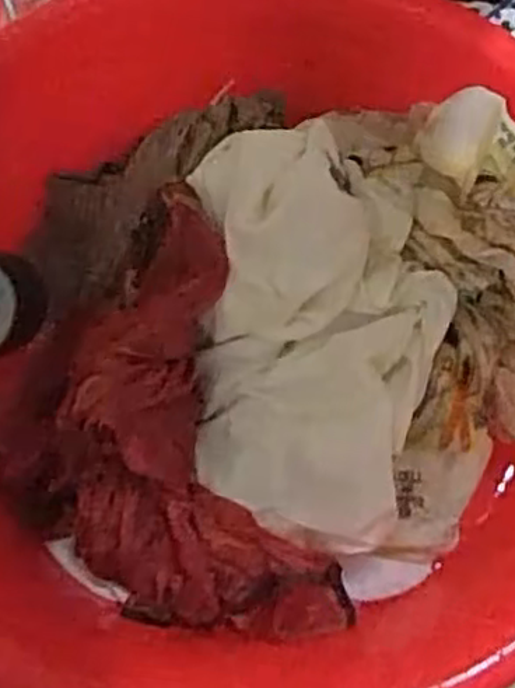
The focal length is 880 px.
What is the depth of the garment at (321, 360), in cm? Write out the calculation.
Endpoints: (323, 117), (334, 546)
True size ~ 28.1 cm
Apparent size = sqrt((334 - 323)**2 + (546 - 117)**2) = 429 px
Depth = focal length * true size / apparent size = 880 * 28.1 / 429 = 57.6 cm
